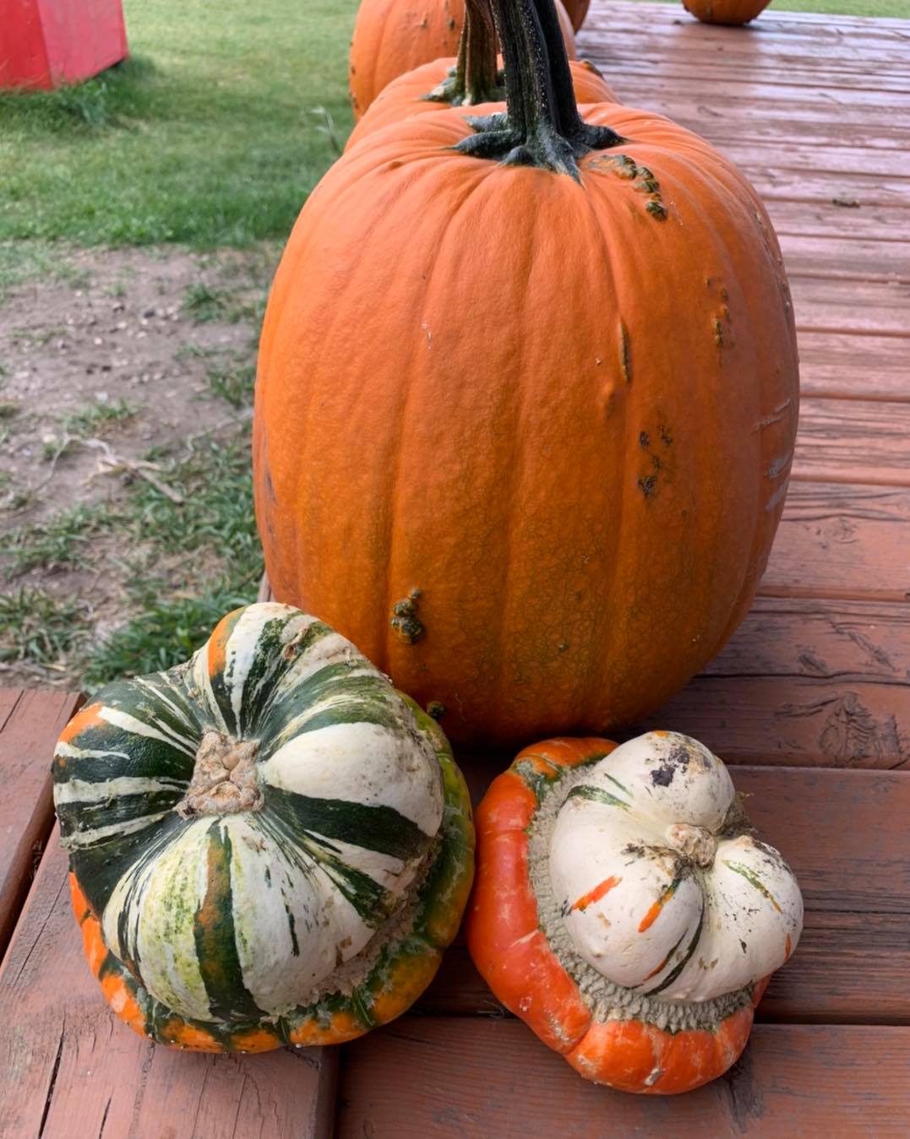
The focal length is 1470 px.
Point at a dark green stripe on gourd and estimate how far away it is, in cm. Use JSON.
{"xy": [220, 935], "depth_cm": 65.7}
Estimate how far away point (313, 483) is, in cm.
83.0
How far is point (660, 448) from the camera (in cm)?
78.2
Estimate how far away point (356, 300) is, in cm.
79.9
